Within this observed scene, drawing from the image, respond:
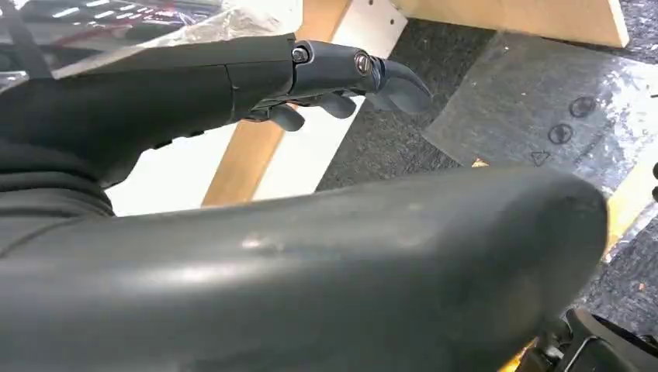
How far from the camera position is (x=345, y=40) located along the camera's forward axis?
857 mm

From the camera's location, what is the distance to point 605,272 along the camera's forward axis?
18.86 inches
